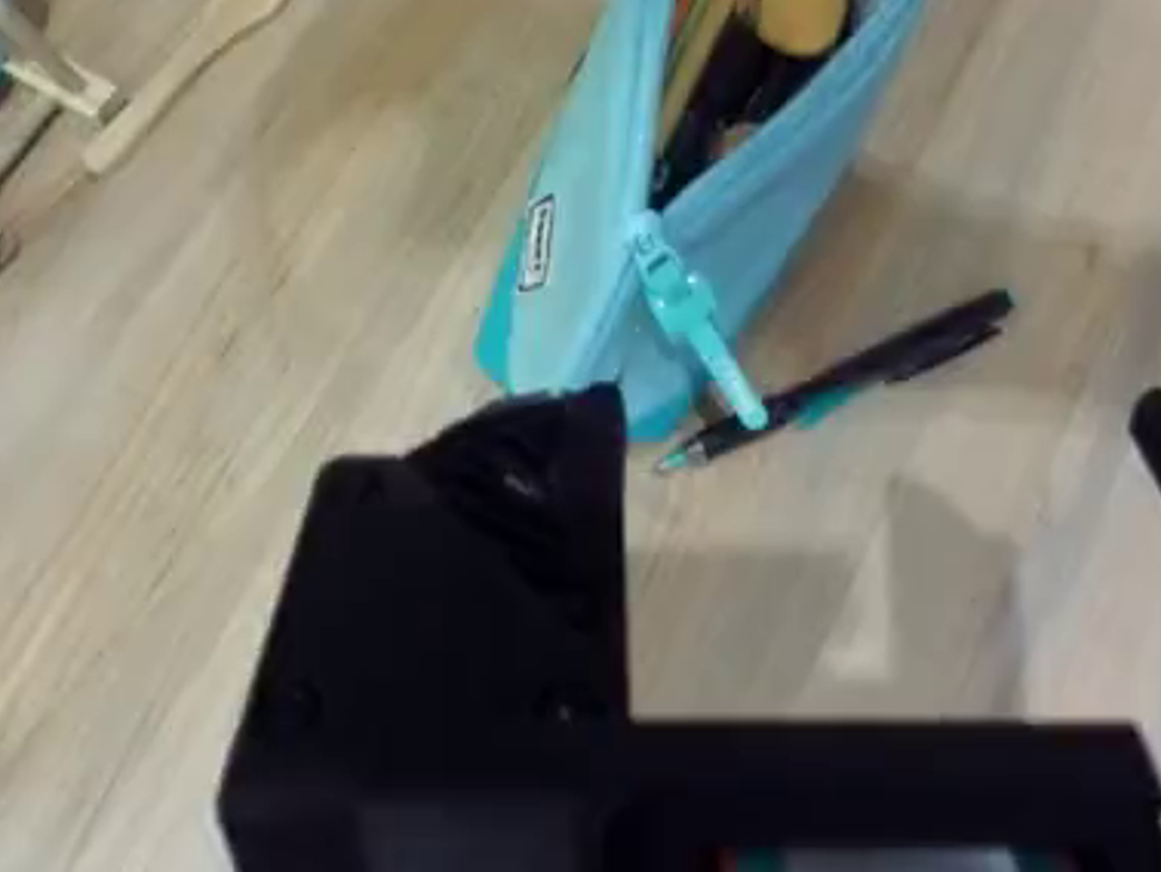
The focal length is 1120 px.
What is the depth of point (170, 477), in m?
0.396
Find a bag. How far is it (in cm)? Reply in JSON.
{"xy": [634, 284], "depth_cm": 32.7}
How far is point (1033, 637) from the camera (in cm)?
38.6
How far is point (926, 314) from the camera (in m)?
0.419
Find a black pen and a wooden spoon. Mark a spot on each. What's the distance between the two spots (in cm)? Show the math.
Black pen: at (962, 330), depth ≈ 40.8 cm
Wooden spoon: at (247, 1), depth ≈ 44.6 cm
Gap in the image plane ≈ 30.4 cm
Depth gap = 44.6 - 40.8 = 3.8 cm
Straight-line distance = √(gap in the image plane² + depth gap²) = √(30.4² + 3.8²) = 30.6 cm
